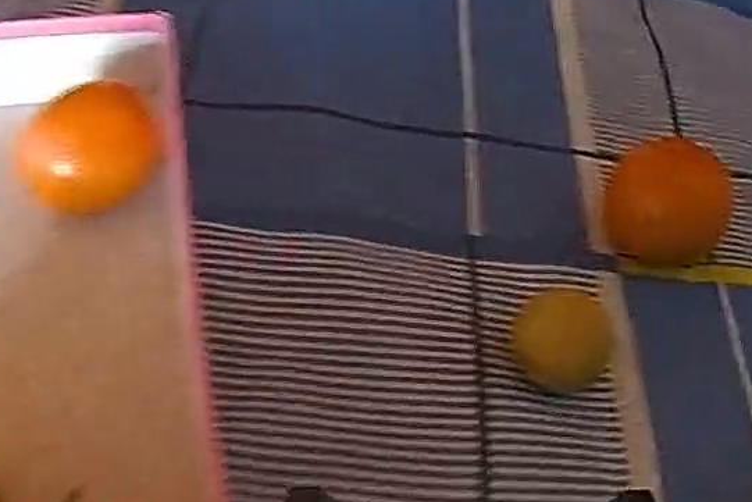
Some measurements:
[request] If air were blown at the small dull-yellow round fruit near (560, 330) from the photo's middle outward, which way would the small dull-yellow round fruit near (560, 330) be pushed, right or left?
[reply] right
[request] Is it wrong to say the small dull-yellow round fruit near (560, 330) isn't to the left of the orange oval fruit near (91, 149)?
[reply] no
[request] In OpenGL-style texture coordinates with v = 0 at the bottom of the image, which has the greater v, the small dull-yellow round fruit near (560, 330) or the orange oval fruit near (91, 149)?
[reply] the orange oval fruit
